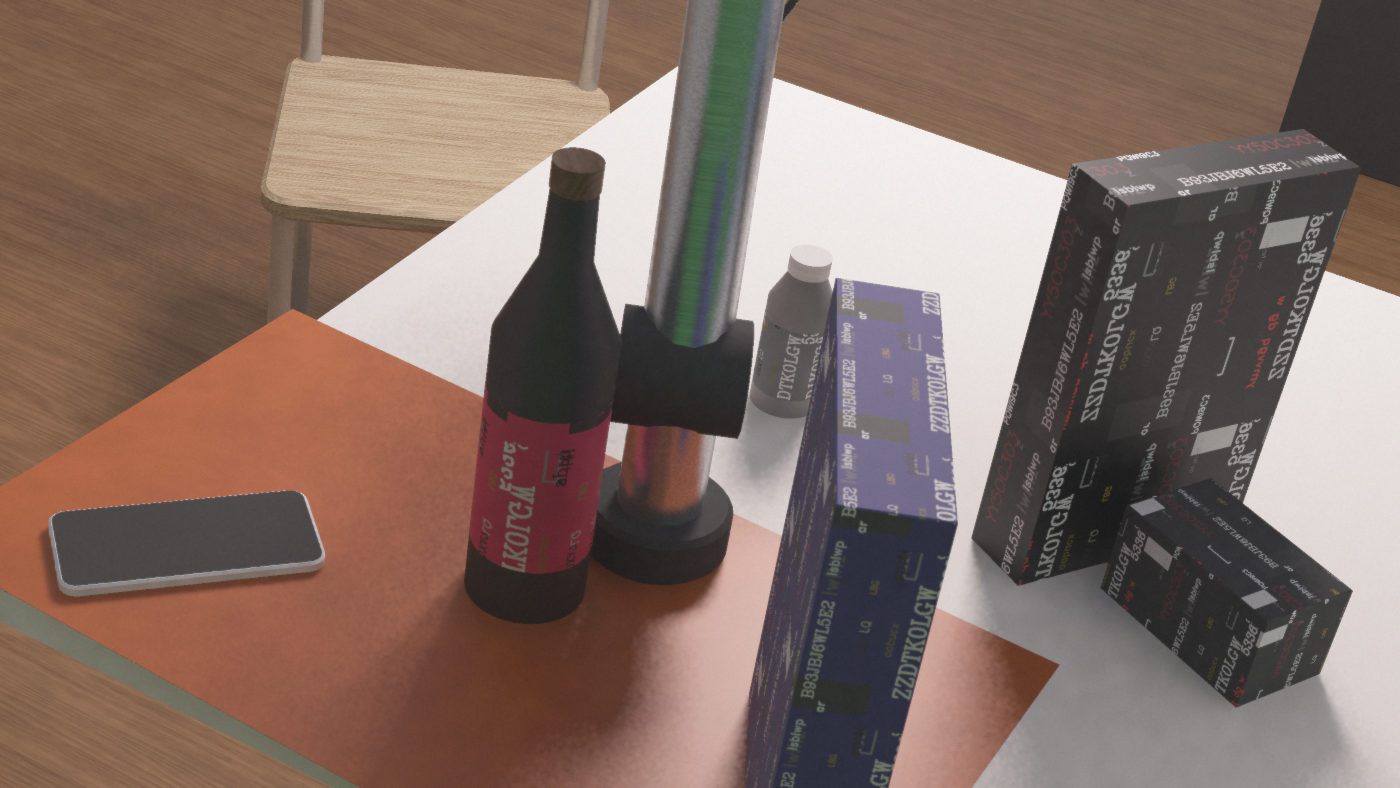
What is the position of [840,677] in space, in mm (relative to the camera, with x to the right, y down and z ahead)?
(66, 134, 1021)

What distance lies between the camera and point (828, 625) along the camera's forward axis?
100.4 centimetres

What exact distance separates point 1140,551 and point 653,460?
32.4 centimetres

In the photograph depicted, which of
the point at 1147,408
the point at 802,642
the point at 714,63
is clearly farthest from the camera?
the point at 1147,408

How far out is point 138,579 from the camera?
1.29m

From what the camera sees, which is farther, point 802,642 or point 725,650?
point 725,650

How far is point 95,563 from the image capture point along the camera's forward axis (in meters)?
1.30

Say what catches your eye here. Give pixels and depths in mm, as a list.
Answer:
- phone (184,542): 1325 mm

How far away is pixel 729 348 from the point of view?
51.33 inches

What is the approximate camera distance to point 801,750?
104.7cm

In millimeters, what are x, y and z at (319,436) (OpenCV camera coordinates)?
(-256, 29, 1451)

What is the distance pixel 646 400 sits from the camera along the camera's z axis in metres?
1.30

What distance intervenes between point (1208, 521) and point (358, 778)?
1.869 feet

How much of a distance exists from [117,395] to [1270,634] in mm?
2063

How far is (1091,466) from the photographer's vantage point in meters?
1.39

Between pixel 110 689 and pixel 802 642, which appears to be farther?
pixel 110 689

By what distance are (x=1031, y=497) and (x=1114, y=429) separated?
6.9 cm

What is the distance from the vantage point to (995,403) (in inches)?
63.31
